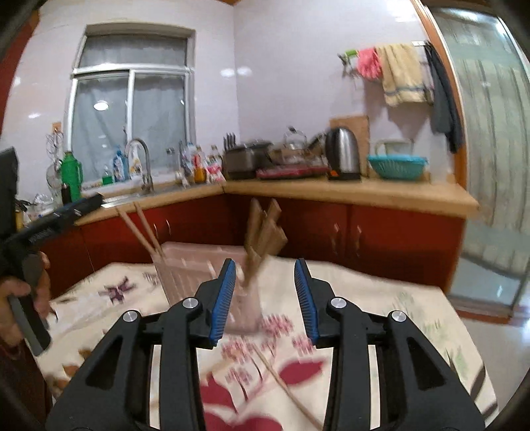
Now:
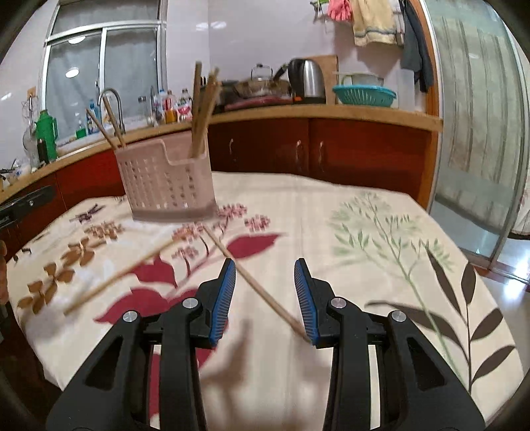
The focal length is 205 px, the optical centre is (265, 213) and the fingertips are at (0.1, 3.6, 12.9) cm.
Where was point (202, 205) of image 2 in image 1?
[251, 324]
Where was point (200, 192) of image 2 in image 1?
[248, 311]
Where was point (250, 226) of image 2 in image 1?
[298, 348]
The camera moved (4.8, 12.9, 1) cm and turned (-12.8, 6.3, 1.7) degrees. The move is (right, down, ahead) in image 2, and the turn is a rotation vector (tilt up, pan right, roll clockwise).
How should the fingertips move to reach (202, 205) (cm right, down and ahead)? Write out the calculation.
Match in image 1: (251, 324)
Lens distortion: too large to triangulate
Estimated depth ≈ 32.5 cm
Right of the camera ≈ -10.3 cm
Down from the camera ≈ -1.4 cm
From the fingertips = (right, down, depth) − fingertips = (-10.3, -1.4, 32.5) − (0.1, 3.6, 12.9) = (-10.4, -5.0, 19.6) cm
Between the fingers? no
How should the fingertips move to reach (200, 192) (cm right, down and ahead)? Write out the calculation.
Match in image 1: (248, 311)
Lens distortion: too large to triangulate
Estimated depth ≈ 31.5 cm
Right of the camera ≈ -10.4 cm
Down from the camera ≈ -3.4 cm
From the fingertips = (right, down, depth) − fingertips = (-10.4, -3.4, 31.5) − (0.1, 3.6, 12.9) = (-10.5, -7.0, 18.6) cm
Between the fingers? no
